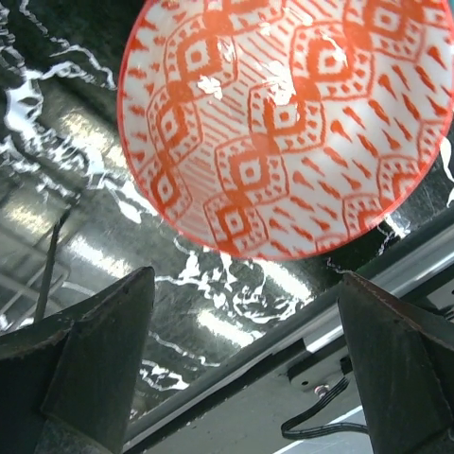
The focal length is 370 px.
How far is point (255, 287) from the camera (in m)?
0.251
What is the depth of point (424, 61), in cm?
12.9
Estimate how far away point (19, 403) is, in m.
0.063
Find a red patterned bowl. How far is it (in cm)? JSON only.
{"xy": [288, 122], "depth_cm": 17.3}
